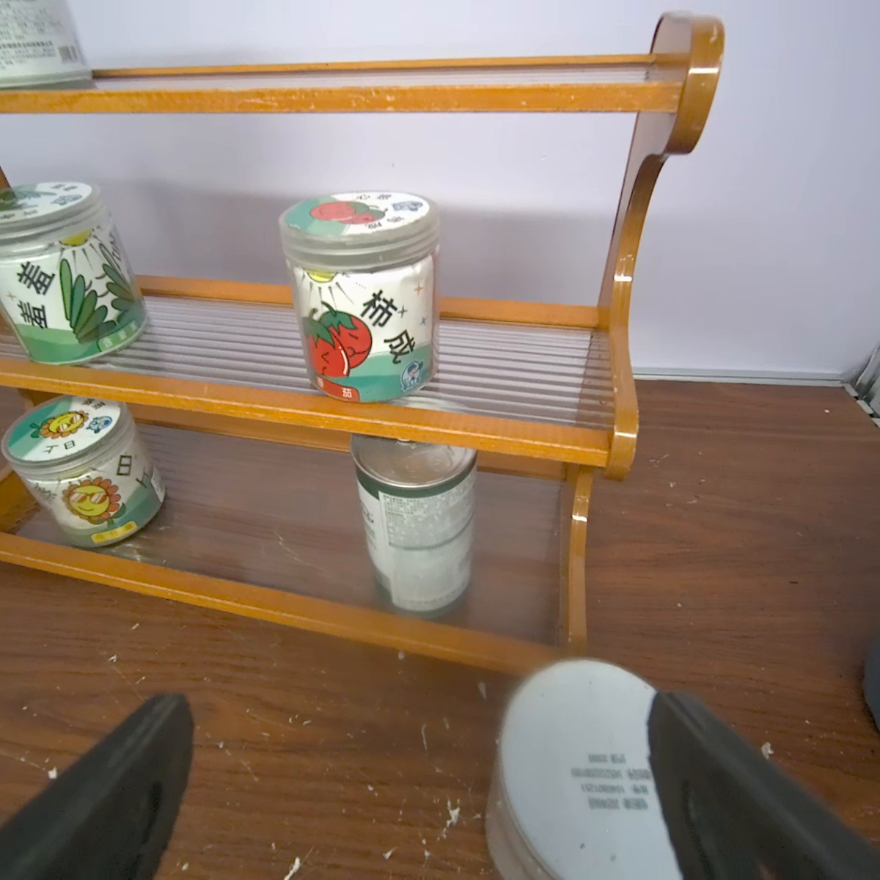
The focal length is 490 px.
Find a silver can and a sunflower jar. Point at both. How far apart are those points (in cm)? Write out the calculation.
Silver can: pixel (416, 526), depth ≈ 28.6 cm
Sunflower jar: pixel (83, 474), depth ≈ 35.9 cm
Offset in the image plane ≈ 24.2 cm
Depth offset = 35.9 − 28.6 = 7.3 cm
Straight-line distance = √(offset in the image plane² + depth offset²) = √(24.2² + 7.3²) = 25.3 cm
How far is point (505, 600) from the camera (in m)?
0.369
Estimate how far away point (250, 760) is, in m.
0.300
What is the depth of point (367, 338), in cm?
25.9
